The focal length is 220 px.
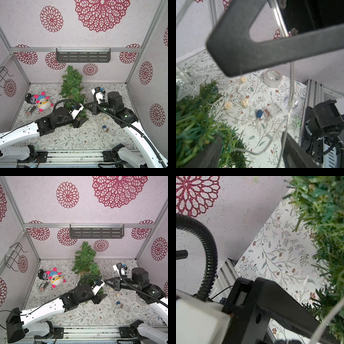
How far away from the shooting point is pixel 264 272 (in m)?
0.685

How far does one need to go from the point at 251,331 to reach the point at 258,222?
727 millimetres

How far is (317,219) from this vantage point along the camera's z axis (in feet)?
0.468

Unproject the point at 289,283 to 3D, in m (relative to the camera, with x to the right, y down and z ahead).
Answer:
(0.082, 0.057, 0.597)

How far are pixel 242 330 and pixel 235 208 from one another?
68.5cm

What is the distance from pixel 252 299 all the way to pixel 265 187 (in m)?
0.699

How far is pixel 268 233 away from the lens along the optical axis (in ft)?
2.490

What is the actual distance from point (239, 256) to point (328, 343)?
2.435 ft

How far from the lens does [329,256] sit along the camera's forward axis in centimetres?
16.2

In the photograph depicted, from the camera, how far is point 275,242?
704mm

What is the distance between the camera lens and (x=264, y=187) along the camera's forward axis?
807 millimetres

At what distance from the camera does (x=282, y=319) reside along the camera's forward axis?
18.1cm

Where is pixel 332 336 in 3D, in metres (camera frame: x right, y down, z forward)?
(0.056, 0.053, 0.167)

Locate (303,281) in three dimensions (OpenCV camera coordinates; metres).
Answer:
(0.114, 0.048, 0.564)

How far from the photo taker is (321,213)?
134 millimetres

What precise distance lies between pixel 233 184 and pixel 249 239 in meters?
0.216

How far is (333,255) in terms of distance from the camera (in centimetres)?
15.9
